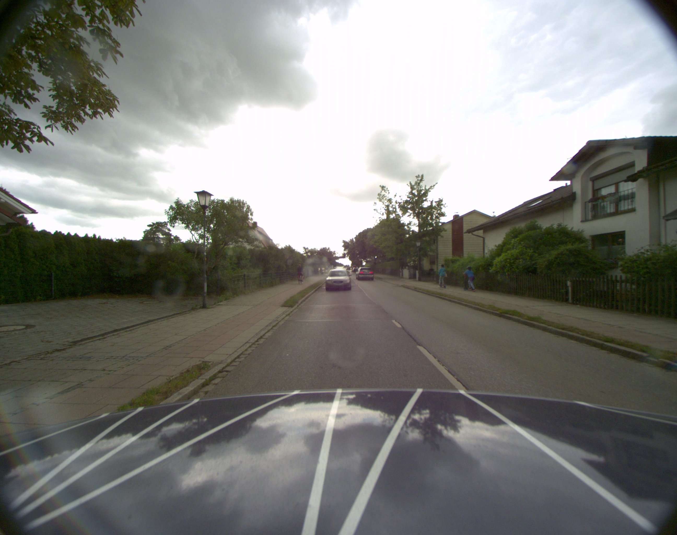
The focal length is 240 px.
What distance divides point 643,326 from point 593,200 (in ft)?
28.9

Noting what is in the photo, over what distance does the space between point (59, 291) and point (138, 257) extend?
9.46 ft

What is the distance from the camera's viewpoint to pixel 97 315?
746 cm

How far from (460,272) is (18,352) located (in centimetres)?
1804

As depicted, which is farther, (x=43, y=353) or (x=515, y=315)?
(x=515, y=315)

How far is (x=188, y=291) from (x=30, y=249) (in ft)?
17.6

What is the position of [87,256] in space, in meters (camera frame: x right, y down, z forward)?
(-11.55, -0.62, 10.88)

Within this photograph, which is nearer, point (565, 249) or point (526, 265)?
point (565, 249)

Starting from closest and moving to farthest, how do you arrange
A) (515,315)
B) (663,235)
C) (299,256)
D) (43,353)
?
(43,353), (515,315), (663,235), (299,256)

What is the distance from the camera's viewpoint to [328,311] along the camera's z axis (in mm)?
8981

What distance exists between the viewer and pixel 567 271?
8.60 m

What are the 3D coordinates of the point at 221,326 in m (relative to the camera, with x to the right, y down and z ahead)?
(-3.33, 1.59, 6.69)

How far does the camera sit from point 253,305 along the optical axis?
10047mm

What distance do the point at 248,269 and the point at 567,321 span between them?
1592 centimetres

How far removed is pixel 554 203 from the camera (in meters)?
12.8

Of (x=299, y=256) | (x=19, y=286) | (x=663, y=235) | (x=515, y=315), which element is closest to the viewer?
(x=515, y=315)

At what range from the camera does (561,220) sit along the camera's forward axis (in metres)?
13.4

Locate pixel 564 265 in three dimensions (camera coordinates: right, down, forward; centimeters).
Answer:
(819, -18, 868)

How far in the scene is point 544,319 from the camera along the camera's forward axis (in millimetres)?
6812

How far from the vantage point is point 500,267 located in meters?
11.7

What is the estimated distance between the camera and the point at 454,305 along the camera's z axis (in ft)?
32.3

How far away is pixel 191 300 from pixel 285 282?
1088cm

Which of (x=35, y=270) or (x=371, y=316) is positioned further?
(x=35, y=270)
